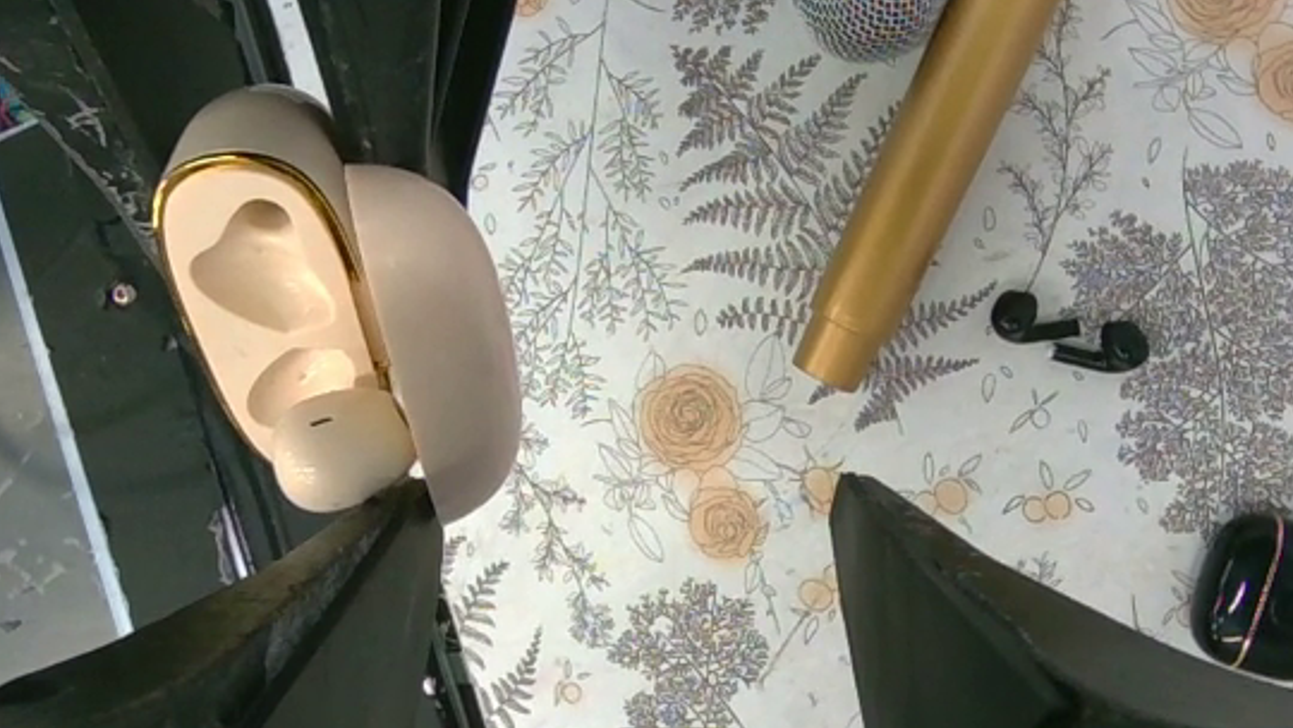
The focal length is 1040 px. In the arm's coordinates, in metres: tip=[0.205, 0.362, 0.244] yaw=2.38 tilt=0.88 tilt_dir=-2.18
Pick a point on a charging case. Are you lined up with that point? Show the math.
Charging case: at (331, 278)
Where the gripper would land, going straight down: (757, 415)
Gap right in the image ≈ -0.033 m
Gap up in the image ≈ 0.030 m
Image right, in the arm's axes = (cos(yaw), sin(yaw)) = (cos(2.38), sin(2.38)) = (-0.724, 0.690)
Image up, in the arm's axes = (-sin(yaw), cos(yaw)) = (-0.690, -0.724)
Move = gap right × image right + gap up × image up = -0.033 × (-0.724, 0.690) + 0.030 × (-0.690, -0.724) = (0.003, -0.044) m
Goal = tip + move = (0.205, 0.362) + (0.003, -0.044) = (0.208, 0.318) m
Length of the move = √(0.003² + (-0.044)²) = 0.044 m
Lined up (within 0.02 m)? 0.044 ≥ 0.02, so no
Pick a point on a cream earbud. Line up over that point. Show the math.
Cream earbud: at (338, 432)
Where the gripper would land, going straight down: (757, 415)
Gap right in the image ≈ -0.032 m
Gap up in the image ≈ 0.011 m
Image right, in the arm's axes = (cos(yaw), sin(yaw)) = (cos(2.38), sin(2.38)) = (-0.724, 0.690)
Image up, in the arm's axes = (-sin(yaw), cos(yaw)) = (-0.690, -0.724)
Move = gap right × image right + gap up × image up = -0.032 × (-0.724, 0.690) + 0.011 × (-0.690, -0.724) = (0.016, -0.030) m
Goal = tip + move = (0.205, 0.362) + (0.016, -0.030) = (0.221, 0.332) m
Length of the move = √(0.016² + (-0.030)²) = 0.034 m
Already lined up (within 0.02 m)? 0.034 ≥ 0.02, so no
